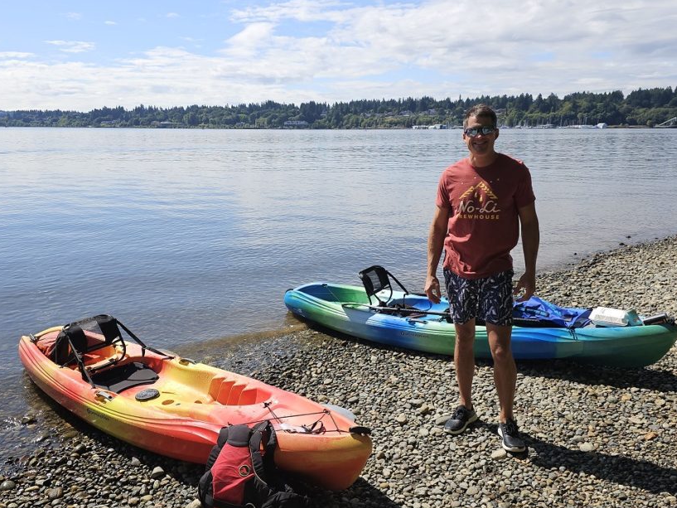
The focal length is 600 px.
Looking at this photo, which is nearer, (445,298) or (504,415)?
(504,415)

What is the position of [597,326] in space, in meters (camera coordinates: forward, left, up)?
(8.30, -3.51, -0.98)

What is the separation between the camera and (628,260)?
16599 mm

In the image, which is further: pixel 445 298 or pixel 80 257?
pixel 80 257

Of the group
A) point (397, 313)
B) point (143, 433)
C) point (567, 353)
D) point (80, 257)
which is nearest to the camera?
point (143, 433)

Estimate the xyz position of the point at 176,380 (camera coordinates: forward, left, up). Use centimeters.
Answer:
(771, 210, -165)

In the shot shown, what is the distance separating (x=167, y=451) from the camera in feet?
20.7

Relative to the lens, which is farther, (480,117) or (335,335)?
(335,335)

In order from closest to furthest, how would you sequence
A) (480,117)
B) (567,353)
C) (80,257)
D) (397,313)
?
(480,117), (567,353), (397,313), (80,257)

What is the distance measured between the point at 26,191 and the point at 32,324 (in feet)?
89.2

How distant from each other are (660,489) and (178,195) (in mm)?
32143

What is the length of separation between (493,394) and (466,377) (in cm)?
138

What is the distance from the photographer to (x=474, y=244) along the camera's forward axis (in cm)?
541

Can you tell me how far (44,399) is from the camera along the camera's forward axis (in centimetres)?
852

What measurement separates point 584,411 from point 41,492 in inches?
230

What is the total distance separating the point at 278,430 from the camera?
560 cm

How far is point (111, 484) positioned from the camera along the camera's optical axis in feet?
19.9

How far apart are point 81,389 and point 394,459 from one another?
408 centimetres

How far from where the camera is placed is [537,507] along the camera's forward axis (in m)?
4.95

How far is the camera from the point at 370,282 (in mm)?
10600

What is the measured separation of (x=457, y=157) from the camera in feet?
228

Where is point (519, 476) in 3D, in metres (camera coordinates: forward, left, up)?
(5.40, -1.62, -1.99)

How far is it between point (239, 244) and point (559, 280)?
10780 millimetres
